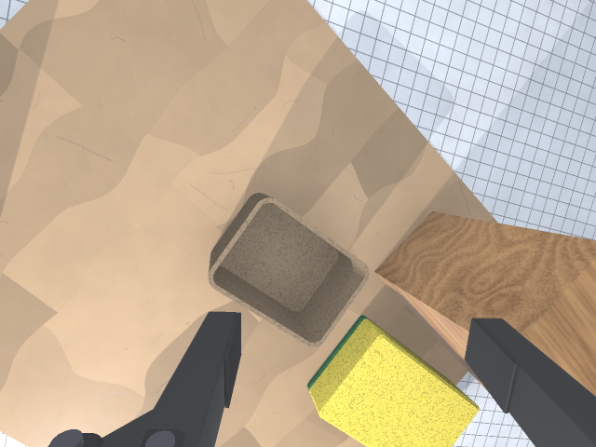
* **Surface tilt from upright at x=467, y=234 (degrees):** 0
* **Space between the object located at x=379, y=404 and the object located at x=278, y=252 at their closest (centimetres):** 4.0
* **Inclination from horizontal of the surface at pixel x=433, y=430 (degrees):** 0
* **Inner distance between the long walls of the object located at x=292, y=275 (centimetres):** 5.5
